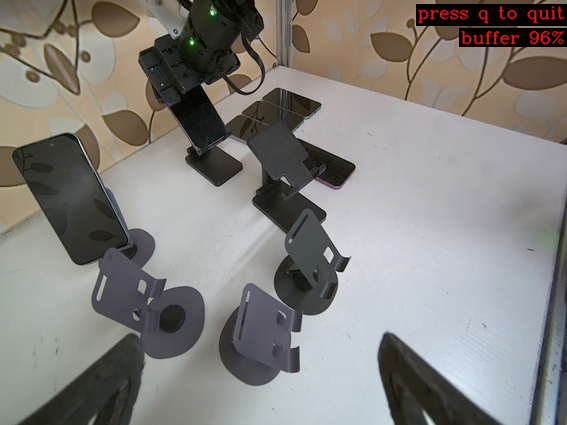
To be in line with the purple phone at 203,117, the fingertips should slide 97 millimetres to the left.
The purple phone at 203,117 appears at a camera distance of 416 millimetres.
